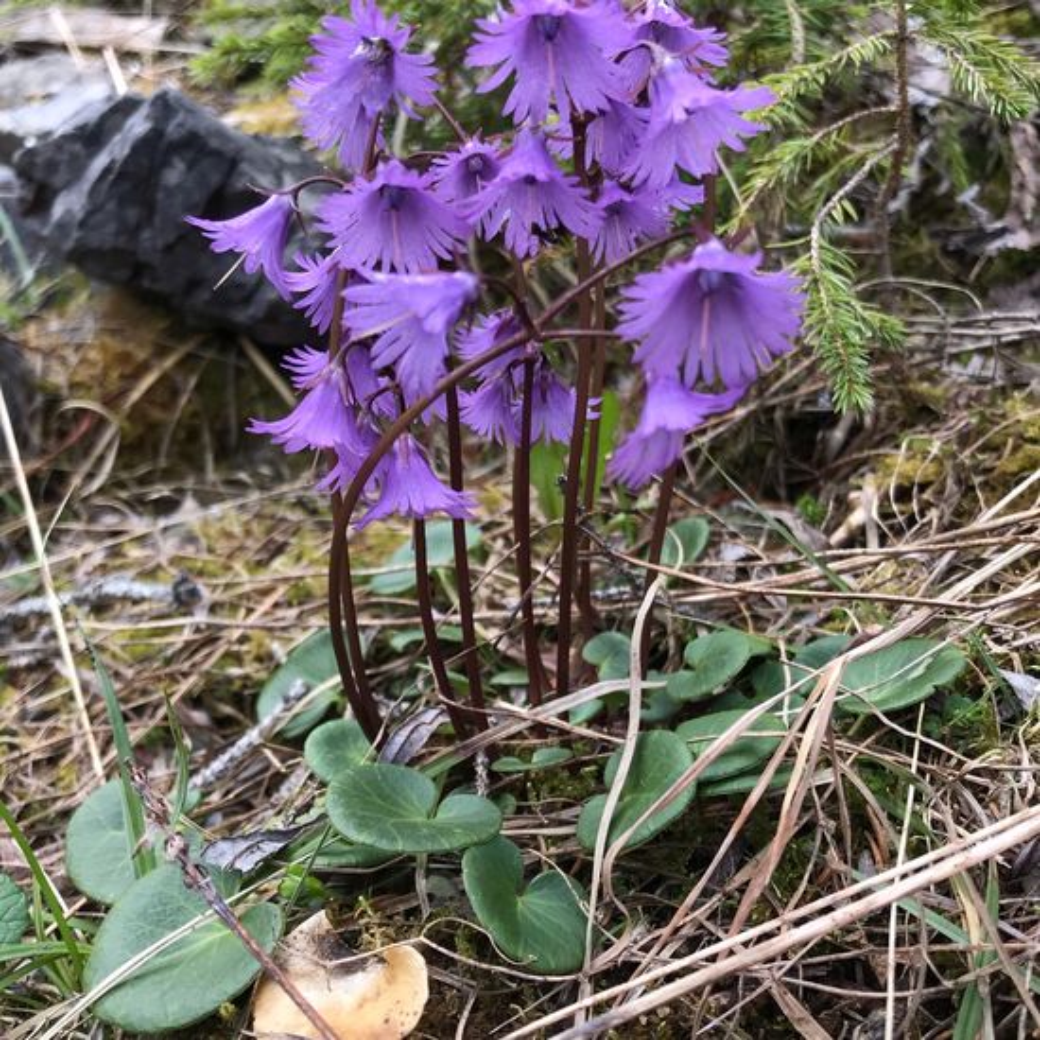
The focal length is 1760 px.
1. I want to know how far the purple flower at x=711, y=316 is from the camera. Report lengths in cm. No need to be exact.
20 centimeters
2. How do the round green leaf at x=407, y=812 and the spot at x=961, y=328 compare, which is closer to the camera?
The round green leaf at x=407, y=812
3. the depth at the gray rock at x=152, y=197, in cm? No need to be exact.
38 centimeters
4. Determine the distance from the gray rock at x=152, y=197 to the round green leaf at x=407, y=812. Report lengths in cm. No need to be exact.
20 centimeters
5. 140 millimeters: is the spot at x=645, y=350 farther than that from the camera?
Yes
